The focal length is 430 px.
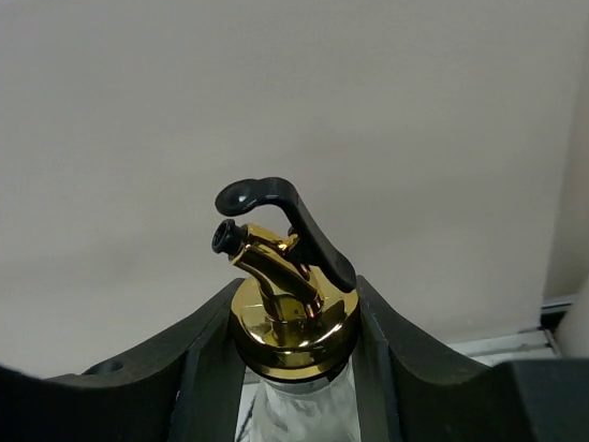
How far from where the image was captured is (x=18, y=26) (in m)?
0.38

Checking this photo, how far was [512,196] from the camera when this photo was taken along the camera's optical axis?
1.561 ft

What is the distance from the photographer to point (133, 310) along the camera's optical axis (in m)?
0.61

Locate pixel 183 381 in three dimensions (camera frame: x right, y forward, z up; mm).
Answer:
(-19, 73, -28)

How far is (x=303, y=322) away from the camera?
106mm

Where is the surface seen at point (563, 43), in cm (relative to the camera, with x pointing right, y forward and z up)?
(24.3, 37.1, 16.0)

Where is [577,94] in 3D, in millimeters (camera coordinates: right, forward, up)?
(277, 400, 123)

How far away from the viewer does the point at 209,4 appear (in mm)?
363

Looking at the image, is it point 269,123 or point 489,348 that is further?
point 489,348

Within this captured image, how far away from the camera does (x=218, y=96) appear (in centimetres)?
41.3

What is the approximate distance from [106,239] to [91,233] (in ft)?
0.06

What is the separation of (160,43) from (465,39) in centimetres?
27.1

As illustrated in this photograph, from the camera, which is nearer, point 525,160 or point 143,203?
point 525,160

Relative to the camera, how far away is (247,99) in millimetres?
414

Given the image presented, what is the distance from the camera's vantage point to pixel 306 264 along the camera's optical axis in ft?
0.34

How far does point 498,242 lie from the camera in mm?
520

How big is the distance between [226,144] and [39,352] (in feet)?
1.63

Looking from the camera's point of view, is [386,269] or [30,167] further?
[386,269]

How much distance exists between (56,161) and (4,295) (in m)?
0.26

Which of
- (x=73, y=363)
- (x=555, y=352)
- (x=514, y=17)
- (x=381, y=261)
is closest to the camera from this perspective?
(x=514, y=17)

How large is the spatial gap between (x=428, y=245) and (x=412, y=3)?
0.28 m

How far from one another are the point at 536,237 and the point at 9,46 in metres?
0.60

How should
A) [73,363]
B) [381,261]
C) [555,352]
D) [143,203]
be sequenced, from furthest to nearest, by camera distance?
[73,363] > [555,352] > [381,261] > [143,203]
